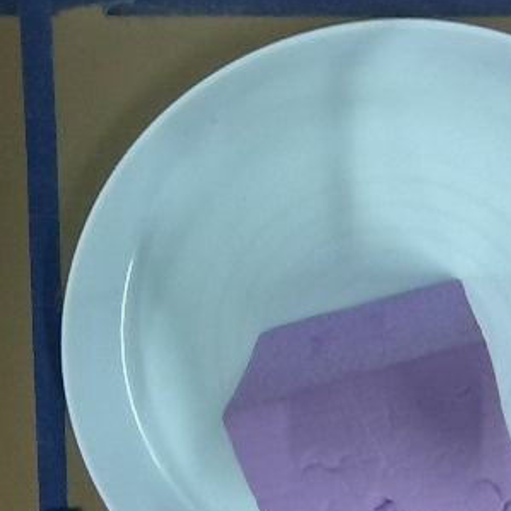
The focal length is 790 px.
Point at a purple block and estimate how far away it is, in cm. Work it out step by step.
Pixel: (364, 416)
Endpoints: (260, 505), (506, 431)
Size in pixels = sqrt((506 - 260)**2 + (505 - 431)**2) = 257 px
Actual size ~ 5.5 cm
Distance from the camera = focal length * actual size / size in pixels = 790 * 5.5 / 257 = 16.9 cm
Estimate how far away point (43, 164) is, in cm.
23.6
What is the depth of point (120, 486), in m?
0.24
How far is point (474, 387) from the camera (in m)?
0.17
